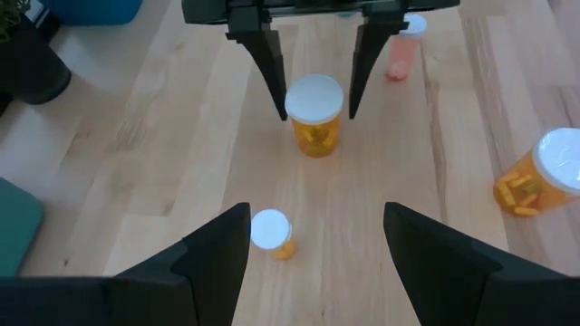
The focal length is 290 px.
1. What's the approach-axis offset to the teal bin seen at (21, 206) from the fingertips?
13.0 cm
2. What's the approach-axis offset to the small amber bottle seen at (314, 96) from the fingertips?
13.3 cm
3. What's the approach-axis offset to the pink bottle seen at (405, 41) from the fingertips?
18.4 cm
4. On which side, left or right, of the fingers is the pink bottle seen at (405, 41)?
right
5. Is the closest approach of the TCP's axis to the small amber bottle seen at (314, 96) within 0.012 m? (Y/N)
N
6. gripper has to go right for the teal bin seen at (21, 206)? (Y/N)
N
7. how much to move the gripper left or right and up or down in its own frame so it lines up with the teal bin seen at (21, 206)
24.8 cm to the left, 6.5 cm down
